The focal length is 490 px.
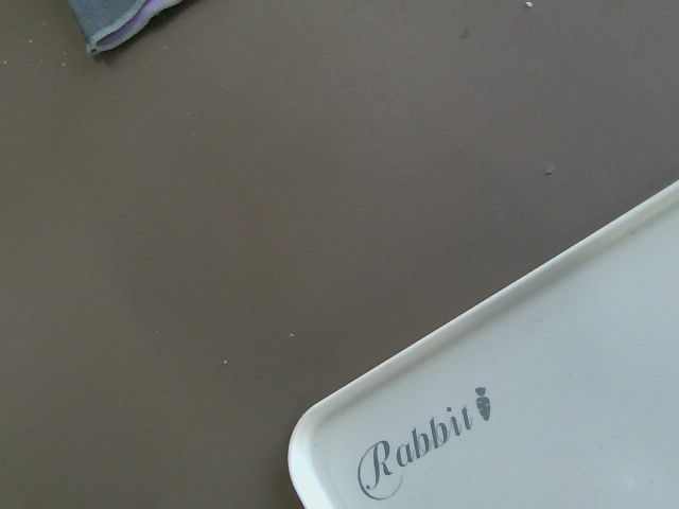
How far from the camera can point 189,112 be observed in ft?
1.08

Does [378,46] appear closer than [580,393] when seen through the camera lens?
No

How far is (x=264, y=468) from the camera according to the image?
0.29 metres

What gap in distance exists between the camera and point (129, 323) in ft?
1.07

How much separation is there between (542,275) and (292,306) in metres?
0.14

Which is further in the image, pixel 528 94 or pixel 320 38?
pixel 320 38

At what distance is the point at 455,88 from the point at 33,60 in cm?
31.5

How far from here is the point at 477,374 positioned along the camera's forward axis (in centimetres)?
26.4

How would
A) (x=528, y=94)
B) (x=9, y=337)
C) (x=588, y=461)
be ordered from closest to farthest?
(x=588, y=461) < (x=528, y=94) < (x=9, y=337)

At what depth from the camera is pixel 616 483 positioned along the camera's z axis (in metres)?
0.24

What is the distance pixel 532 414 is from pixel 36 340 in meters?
0.33

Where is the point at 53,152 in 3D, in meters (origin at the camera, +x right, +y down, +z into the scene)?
(-0.209, -0.073, 0.356)

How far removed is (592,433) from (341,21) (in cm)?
27.5

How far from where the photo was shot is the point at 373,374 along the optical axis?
0.27 m

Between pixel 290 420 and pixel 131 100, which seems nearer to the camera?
pixel 290 420

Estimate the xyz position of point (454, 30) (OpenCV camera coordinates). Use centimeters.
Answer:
(6.7, -13.1, 28.8)

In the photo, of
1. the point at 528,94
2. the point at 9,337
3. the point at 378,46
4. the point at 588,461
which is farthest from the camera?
the point at 9,337

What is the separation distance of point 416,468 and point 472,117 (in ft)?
0.65

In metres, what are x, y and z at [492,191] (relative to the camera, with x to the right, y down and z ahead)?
(0.085, -0.034, 0.274)

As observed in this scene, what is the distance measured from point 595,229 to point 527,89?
0.283 feet

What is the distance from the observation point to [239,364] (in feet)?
0.99

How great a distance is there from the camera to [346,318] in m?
0.29

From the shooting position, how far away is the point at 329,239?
296mm
